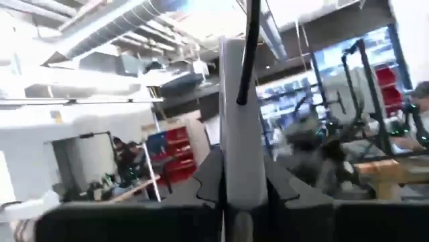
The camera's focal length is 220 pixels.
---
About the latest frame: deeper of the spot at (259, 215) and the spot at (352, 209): the spot at (259, 215)
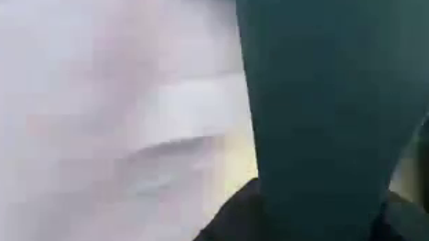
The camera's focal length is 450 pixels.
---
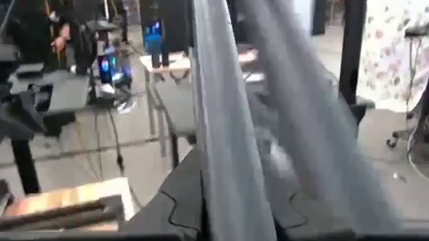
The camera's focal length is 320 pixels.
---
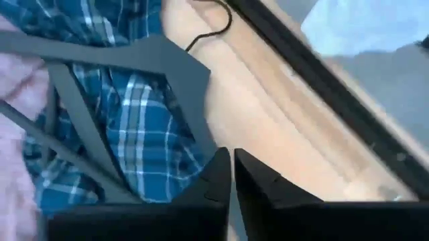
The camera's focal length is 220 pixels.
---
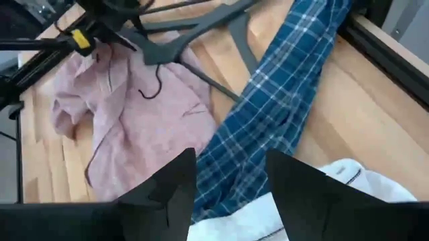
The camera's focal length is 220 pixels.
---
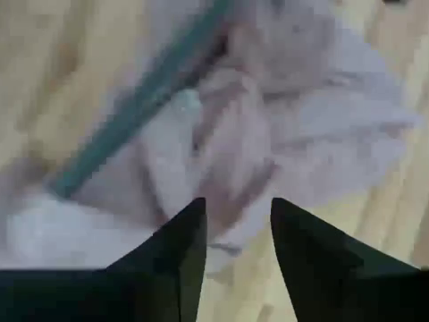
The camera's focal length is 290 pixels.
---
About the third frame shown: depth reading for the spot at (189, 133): 0.882 meters
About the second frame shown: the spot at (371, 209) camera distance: 0.082 meters
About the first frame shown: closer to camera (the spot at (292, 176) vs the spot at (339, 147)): the spot at (292, 176)
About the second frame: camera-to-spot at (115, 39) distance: 0.398 meters
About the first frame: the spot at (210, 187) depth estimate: 0.066 meters
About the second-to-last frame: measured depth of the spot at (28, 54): 0.709 meters
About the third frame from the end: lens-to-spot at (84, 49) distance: 0.203 meters
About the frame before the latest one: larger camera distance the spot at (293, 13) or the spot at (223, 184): the spot at (293, 13)
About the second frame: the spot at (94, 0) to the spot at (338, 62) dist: 0.359 meters
